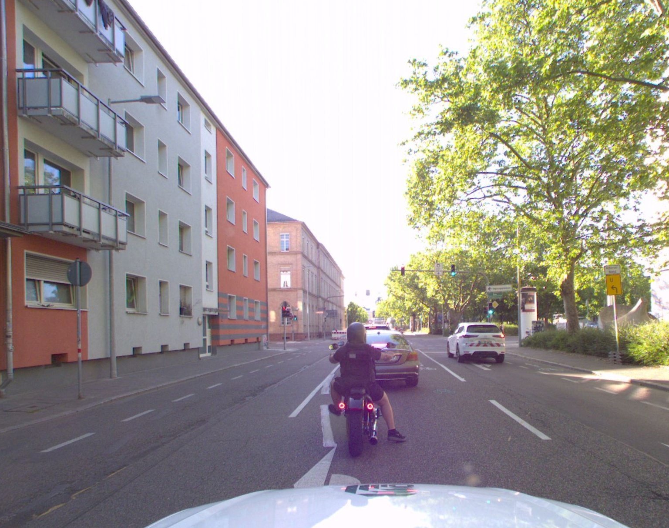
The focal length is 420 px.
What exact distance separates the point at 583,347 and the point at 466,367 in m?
6.56

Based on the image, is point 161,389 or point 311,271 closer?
point 161,389

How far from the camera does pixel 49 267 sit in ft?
40.0

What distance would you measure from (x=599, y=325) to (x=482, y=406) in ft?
42.5

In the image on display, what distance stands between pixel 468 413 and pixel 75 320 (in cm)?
1107

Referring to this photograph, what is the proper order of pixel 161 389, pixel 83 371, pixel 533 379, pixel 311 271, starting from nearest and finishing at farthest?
pixel 533 379 < pixel 161 389 < pixel 83 371 < pixel 311 271

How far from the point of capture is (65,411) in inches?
348

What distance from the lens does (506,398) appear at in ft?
26.6

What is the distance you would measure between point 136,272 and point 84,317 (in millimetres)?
3137

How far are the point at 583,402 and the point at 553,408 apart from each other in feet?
3.69

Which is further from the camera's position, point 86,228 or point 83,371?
point 83,371

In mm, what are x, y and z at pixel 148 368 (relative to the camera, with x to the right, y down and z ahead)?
(-6853, 3906, 16104)

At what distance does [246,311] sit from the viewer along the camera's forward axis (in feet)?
90.8

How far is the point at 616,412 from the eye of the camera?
6571 millimetres

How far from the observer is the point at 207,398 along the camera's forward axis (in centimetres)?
986

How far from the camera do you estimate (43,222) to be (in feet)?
35.8

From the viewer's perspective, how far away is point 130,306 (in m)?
16.0

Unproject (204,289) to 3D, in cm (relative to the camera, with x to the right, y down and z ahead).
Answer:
(-623, 136, 2137)

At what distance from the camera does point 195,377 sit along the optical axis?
14246 millimetres

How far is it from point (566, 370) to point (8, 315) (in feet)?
51.3

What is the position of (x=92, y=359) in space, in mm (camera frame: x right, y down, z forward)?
(-7237, 2940, 13255)

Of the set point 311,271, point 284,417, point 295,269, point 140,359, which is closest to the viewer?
point 284,417
